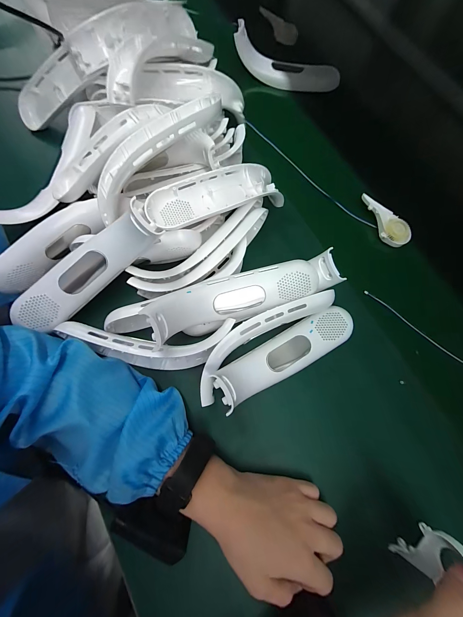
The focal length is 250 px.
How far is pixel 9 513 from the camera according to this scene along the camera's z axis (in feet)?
0.777

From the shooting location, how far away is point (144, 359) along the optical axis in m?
0.303

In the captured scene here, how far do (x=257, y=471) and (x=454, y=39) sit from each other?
55.23 inches

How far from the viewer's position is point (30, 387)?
206 millimetres

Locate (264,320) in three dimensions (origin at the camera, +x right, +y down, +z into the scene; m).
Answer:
(0.036, 0.013, 0.279)

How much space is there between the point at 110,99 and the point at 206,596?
596mm

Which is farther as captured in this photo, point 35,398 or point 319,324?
point 319,324

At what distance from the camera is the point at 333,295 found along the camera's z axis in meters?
0.298

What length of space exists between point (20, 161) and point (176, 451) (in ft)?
1.978

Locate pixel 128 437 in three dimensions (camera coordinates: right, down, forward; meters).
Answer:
(-0.088, 0.111, 0.216)

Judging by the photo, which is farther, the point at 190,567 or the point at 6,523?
the point at 190,567

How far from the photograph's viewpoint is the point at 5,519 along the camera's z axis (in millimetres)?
229

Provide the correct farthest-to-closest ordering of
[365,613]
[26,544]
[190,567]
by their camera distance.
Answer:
[190,567] > [26,544] > [365,613]

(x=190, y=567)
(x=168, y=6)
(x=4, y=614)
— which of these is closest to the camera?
(x=4, y=614)

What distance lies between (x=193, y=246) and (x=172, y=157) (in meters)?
0.134

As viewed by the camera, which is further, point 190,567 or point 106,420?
point 190,567

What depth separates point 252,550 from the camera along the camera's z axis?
213 millimetres

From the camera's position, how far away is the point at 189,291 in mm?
269

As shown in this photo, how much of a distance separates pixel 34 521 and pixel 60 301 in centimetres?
23.1

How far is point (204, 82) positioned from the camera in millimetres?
359

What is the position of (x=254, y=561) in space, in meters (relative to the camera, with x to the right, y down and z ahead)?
(0.020, 0.213, 0.212)

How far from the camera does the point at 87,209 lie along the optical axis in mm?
306

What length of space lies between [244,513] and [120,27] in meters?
0.593
